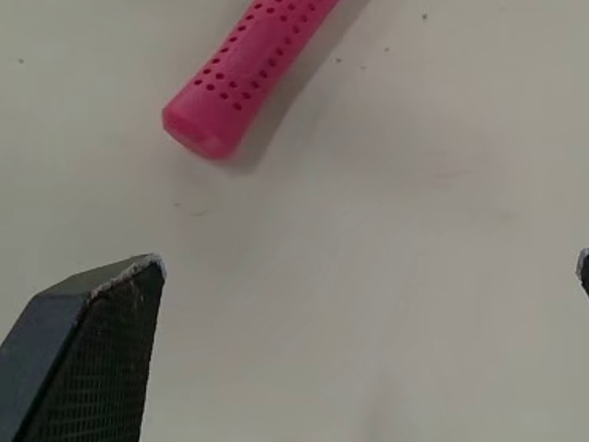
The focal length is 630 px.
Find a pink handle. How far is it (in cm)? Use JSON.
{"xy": [210, 115], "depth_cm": 17.9}
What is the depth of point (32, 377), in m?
0.063
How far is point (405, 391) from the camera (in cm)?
16.4
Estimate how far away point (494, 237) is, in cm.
17.9
